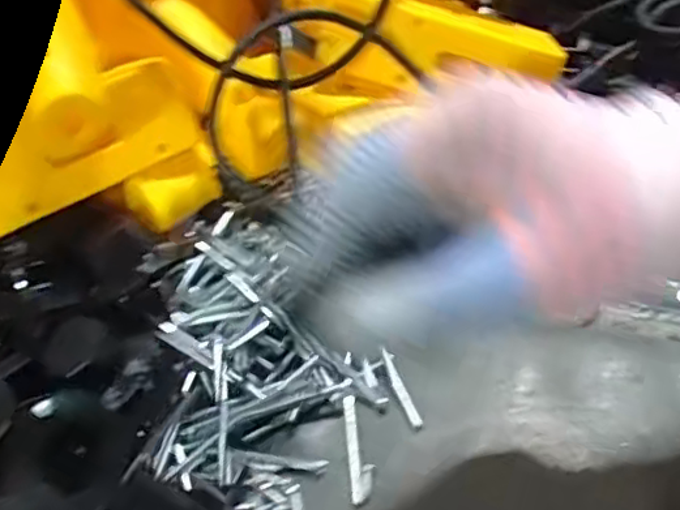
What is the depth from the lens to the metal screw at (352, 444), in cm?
30.7
